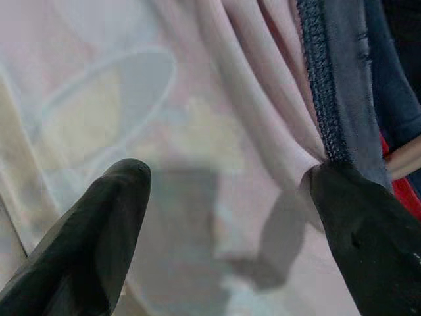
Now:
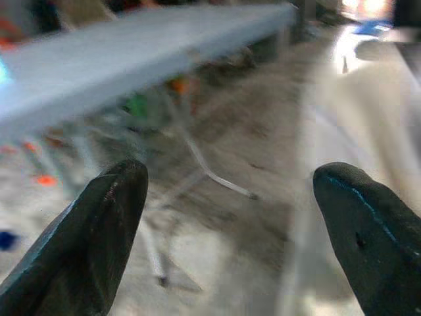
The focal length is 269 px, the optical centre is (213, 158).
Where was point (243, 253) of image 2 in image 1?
hidden
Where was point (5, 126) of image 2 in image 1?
out of view
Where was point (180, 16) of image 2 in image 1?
out of view
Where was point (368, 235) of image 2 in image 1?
on the gripper
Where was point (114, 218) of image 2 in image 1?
on the gripper
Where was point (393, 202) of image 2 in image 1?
on the gripper
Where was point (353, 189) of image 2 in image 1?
on the gripper
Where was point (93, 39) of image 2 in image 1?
out of view
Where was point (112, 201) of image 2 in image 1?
on the gripper
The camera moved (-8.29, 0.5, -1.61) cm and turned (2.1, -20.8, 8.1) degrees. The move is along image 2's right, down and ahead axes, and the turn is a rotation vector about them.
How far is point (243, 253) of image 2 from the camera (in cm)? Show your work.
Match in image 1: hidden, so can't triangulate
Depth ~ 94.1 cm
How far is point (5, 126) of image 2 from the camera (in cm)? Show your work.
Match in image 1: out of view, so can't triangulate
Depth ~ 41.4 cm
